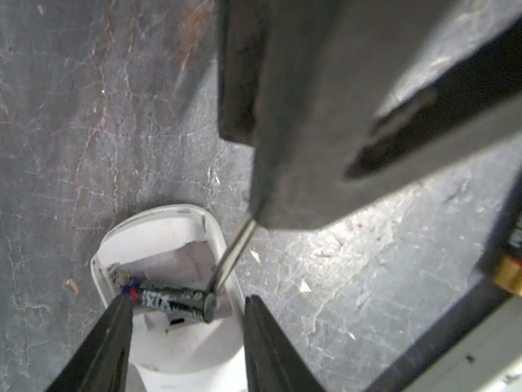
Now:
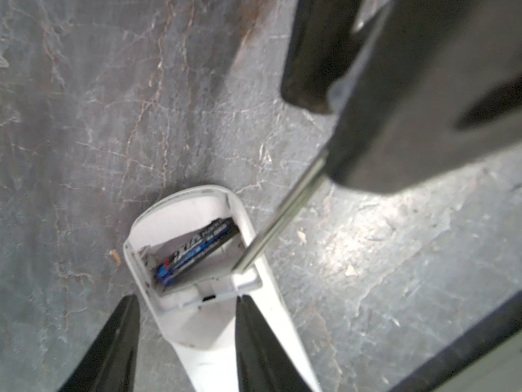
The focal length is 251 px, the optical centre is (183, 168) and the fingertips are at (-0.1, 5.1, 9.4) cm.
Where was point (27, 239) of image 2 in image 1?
out of view
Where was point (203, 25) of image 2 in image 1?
[143, 50]
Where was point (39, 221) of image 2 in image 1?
out of view
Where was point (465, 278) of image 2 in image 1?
[411, 288]
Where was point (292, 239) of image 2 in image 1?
[246, 259]
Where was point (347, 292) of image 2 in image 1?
[303, 309]
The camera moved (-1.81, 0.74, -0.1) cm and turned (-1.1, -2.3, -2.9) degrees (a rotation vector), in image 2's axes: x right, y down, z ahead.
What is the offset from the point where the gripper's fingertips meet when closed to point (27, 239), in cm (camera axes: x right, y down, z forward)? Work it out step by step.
Match in image 1: out of view, so can't triangulate
Depth by eye ≈ 14.4 cm
Right of the camera ≈ -9.0 cm
Down from the camera ≈ 3.8 cm
From the fingertips = (right, down, depth) - fingertips = (-9.0, 3.8, 14.4) - (-0.1, 5.1, 9.4) = (-8.9, -1.3, 5.0) cm
Between the fingers? no
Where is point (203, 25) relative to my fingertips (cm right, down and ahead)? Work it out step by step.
Match in image 1: (143, 50)
Lens distortion: small
Without the rotation = (143, 50) rotated by (1.1, 2.3, 2.9) degrees = (159, 43)
Disparity in x = 159 - 203 = -44 px
Pixels from centre = 159 - 183 = -24 px
Depth = (focal length × move right - pixels from centre × move ahead) / disparity = (251 × (-1.81) - (-24) × (-0.1)) / (-44) = (-454.31 - 2.4) / (-44) = -456.71 / (-44) = 10.4 cm
Right of the camera ≈ 0.8 cm
Down from the camera ≈ -5.6 cm
From the fingertips = (right, down, depth) - fingertips = (0.8, -5.6, 10.4) - (-0.1, 5.1, 9.4) = (0.9, -10.7, 1.0) cm
Between the fingers? no
